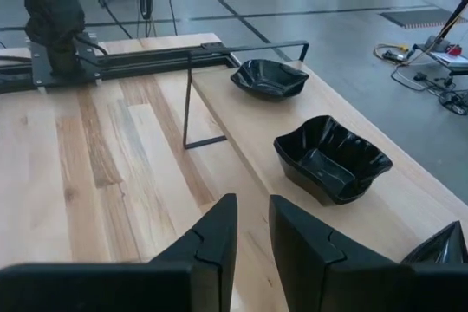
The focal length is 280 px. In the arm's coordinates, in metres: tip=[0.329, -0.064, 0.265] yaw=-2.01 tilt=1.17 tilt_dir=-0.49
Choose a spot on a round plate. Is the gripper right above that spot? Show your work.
Round plate: at (269, 79)
Spot straight below the gripper: below the picture
Offset right in the picture ≈ 0.059 m
Offset up in the picture ≈ 0.285 m
Picture right, in the arm's axes = (cos(yaw), sin(yaw)) = (cos(-2.01), sin(-2.01)) = (-0.425, -0.905)
Picture up, in the arm's axes = (-sin(yaw), cos(yaw)) = (0.905, -0.425)
Move = offset right × picture right + offset up × picture up = 0.059 × (-0.425, -0.905) + 0.285 × (0.905, -0.425) = (0.233, -0.175) m
Target = tip + move = (0.329, -0.064) + (0.233, -0.175) = (0.562, -0.239) m
Length of the move = √(0.233² + (-0.175)²) = 0.291 m
Lined up (within 0.02 m)? 0.291 ≥ 0.02, so no
